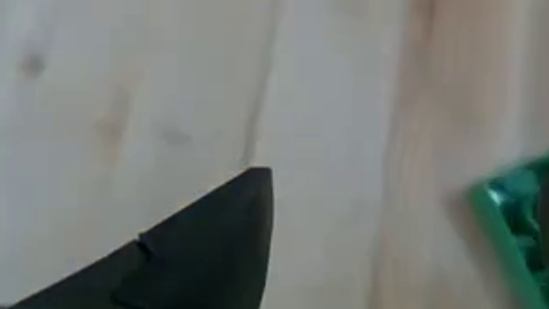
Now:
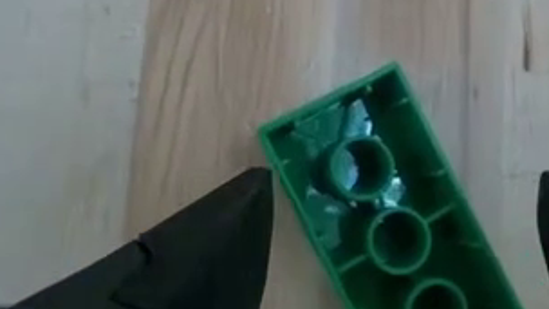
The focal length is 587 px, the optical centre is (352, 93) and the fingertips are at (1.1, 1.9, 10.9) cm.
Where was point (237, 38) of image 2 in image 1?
[449, 125]
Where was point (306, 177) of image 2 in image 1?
[503, 220]
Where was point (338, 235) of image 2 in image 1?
[523, 258]
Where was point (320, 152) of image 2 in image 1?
[513, 203]
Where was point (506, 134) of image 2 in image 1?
out of view
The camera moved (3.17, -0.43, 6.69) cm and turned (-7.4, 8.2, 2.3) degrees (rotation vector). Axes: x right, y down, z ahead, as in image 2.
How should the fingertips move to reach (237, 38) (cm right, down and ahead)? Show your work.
Match in image 1: (449, 125)
Lens distortion: small
Corrected for the turn = (449, 125) rotated by (7.4, -8.2, -2.3) degrees = (364, 47)
Disparity in x = 364 - 237 = 127 px
Pixels from centre = 364 - 352 = 12 px
Depth = (focal length * move right - pixels from centre * move ahead) / disparity = (587 * 3.17 - 12 * 6.69) / 127 = (1860.79 - 80.28) / 127 = 1780.51 / 127 = 14.0 cm
Right of the camera = (x - centre x) * depth / focal length = (237 - 352) * 14.0 / 587 = -2.7 cm
Down from the camera = (y - centre y) * depth / focal length = (38 - 93) * 14.0 / 587 = -1.3 cm
From the fingertips = (right, down, depth) - fingertips = (-2.7, -1.3, 14.0) - (1.1, 1.9, 10.9) = (-3.8, -3.2, 3.1) cm
Is that point where the fingertips would close? no
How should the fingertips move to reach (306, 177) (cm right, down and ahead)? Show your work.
Match in image 1: (503, 220)
Lens distortion: small
Corrected for the turn = (503, 220) rotated by (7.4, -8.2, -2.3) degrees = (417, 136)
Disparity in x = 417 - 306 = 111 px
Pixels from centre = 417 - 352 = 65 px
Depth = (focal length * move right - pixels from centre * move ahead) / disparity = (587 * 3.17 - 65 * 6.69) / 111 = (1860.79 - 434.85) / 111 = 1425.94 / 111 = 12.8 cm
Right of the camera = (x - centre x) * depth / focal length = (306 - 352) * 12.8 / 587 = -1.0 cm
Down from the camera = (y - centre y) * depth / focal length = (177 - 93) * 12.8 / 587 = 1.8 cm
From the fingertips = (right, down, depth) - fingertips = (-1.0, 1.8, 12.8) - (1.1, 1.9, 10.9) = (-2.1, -0.1, 1.9) cm
Is that point where the fingertips would close? no
